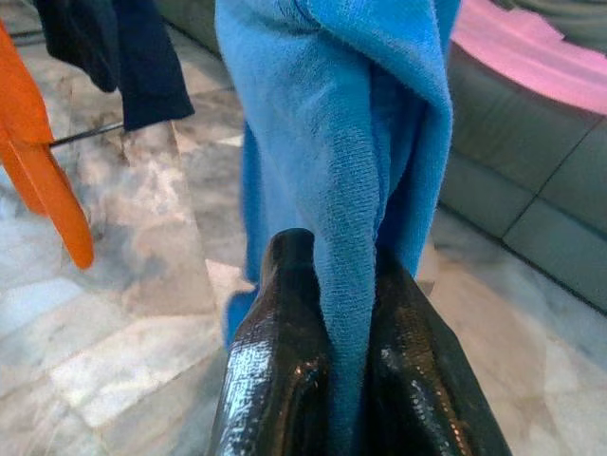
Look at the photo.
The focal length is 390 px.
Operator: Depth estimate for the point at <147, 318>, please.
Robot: about 77.7 centimetres
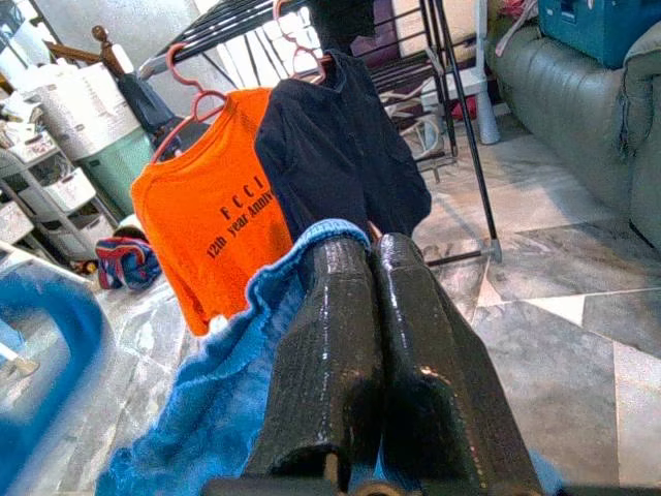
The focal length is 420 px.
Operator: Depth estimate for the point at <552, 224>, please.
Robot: about 123.3 centimetres
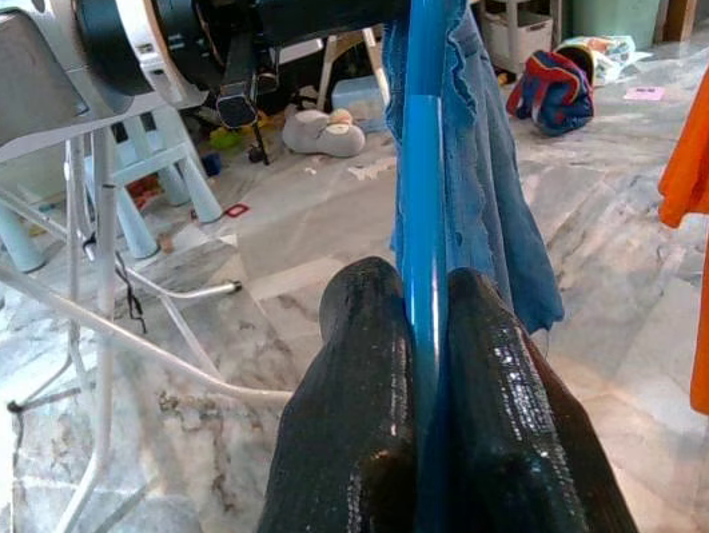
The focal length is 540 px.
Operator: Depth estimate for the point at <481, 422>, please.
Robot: about 6.1 centimetres
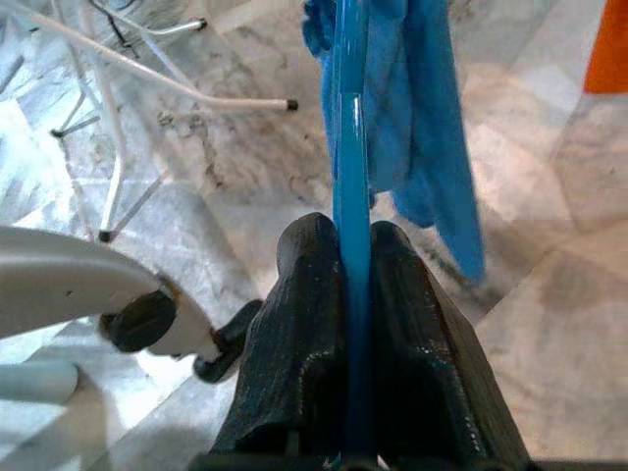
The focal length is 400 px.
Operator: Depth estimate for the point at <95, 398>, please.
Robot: about 82.3 centimetres
